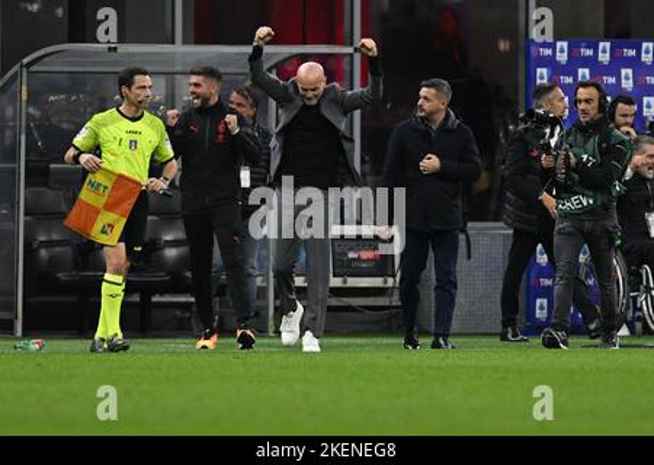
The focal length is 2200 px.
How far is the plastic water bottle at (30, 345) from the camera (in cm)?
1793.8
